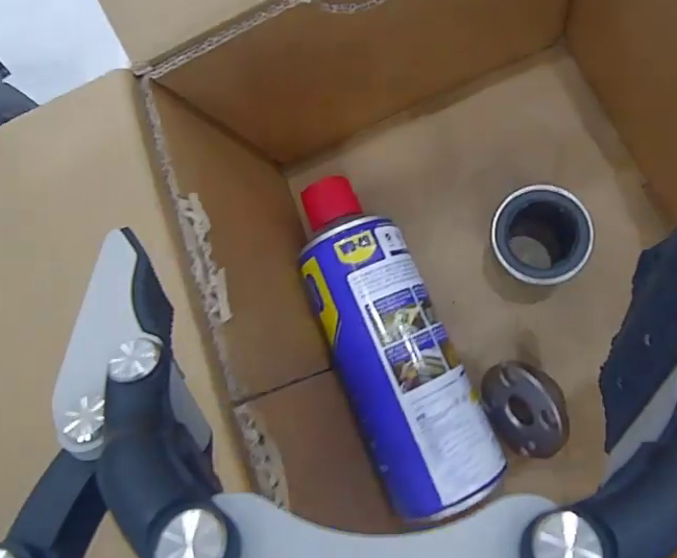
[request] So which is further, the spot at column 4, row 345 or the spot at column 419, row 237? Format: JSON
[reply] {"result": "spot at column 419, row 237"}
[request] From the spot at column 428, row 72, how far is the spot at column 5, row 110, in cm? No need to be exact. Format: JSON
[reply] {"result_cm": 71}
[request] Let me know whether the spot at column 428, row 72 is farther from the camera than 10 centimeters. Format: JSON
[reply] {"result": true}
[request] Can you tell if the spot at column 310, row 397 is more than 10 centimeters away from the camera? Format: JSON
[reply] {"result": true}
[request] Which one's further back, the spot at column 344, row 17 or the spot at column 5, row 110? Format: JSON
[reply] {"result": "spot at column 5, row 110"}
